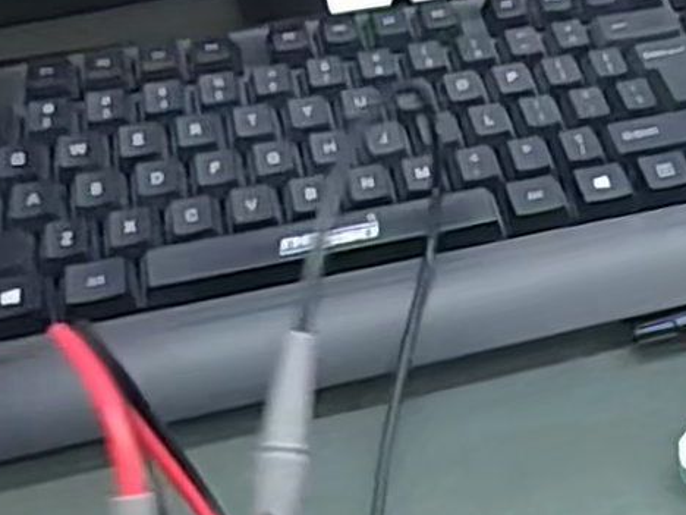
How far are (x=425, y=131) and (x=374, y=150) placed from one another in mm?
20

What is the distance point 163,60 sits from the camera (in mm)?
419

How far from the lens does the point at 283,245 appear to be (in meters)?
0.357

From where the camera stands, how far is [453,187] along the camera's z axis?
1.203ft

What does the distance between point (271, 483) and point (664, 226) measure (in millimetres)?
198

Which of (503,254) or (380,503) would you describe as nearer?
(380,503)

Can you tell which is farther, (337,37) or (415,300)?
(337,37)

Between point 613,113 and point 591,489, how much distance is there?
0.142 meters

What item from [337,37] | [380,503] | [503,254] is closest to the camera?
[380,503]

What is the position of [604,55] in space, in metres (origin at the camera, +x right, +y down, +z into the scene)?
(0.101, -0.079, 0.402)

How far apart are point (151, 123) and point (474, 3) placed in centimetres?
13.4

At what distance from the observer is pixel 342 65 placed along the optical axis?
40.8 centimetres

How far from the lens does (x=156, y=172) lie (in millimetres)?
384

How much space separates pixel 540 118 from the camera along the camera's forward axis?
384 mm

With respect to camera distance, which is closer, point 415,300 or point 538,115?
point 415,300

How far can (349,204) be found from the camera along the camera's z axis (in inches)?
14.41

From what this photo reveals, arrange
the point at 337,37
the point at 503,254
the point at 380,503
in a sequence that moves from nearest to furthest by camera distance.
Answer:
the point at 380,503
the point at 503,254
the point at 337,37

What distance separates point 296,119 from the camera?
15.47 inches

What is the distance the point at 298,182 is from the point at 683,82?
15.1 centimetres

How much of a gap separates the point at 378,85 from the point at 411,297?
9.3 cm

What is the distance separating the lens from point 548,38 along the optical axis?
410mm

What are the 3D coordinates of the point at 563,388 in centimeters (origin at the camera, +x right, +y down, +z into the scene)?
(7.2, 4.3, 34.6)

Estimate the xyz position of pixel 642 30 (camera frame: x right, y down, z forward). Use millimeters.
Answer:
(119, -91, 410)
